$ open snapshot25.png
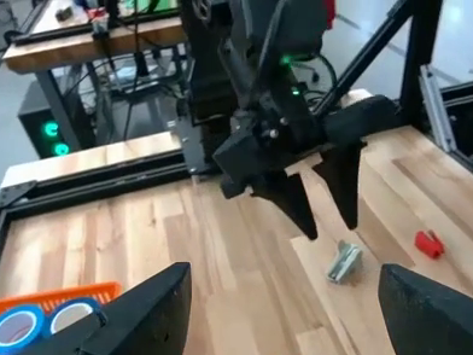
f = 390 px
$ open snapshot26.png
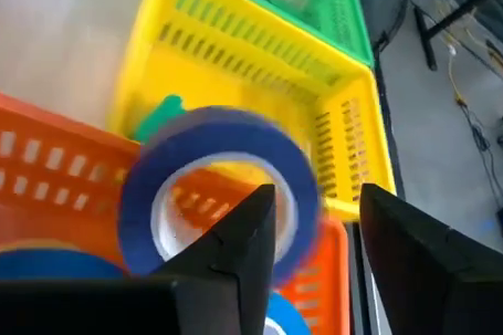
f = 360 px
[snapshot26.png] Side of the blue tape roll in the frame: left.
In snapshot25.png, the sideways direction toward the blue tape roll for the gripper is left.
